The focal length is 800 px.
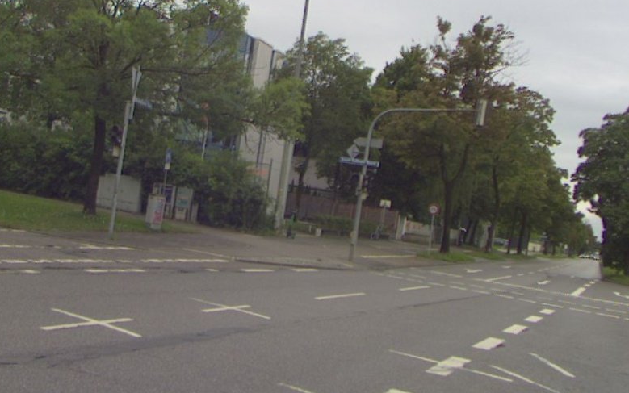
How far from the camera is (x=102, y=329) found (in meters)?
8.27

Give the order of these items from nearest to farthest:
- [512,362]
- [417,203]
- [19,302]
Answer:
1. [19,302]
2. [512,362]
3. [417,203]

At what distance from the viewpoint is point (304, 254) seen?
29.8 meters

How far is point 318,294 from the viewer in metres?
15.9

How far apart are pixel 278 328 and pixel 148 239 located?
14773 millimetres

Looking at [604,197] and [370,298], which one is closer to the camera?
[370,298]

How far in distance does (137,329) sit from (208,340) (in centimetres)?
80

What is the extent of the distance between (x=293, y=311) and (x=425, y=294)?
8.51 metres

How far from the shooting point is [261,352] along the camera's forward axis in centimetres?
858

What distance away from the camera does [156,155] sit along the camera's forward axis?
3340 centimetres

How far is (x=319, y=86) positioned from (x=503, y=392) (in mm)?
42167

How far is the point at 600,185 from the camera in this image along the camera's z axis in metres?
55.0

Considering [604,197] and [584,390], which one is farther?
[604,197]

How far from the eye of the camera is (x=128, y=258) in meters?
17.6

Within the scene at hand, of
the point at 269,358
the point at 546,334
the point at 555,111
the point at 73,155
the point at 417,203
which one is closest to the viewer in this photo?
the point at 269,358

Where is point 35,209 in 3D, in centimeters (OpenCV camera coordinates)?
(-984, 43, 2697)

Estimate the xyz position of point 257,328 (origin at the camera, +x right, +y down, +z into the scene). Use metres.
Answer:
(-0.76, 1.65, 10.38)

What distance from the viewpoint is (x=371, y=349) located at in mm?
10114

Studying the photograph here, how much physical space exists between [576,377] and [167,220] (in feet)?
75.5

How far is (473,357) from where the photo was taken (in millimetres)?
10681

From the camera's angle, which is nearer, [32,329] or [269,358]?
[32,329]

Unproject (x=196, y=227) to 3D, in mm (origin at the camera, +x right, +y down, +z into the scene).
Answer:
(-5097, 1286, 33820)

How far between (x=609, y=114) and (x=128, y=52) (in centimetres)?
4089
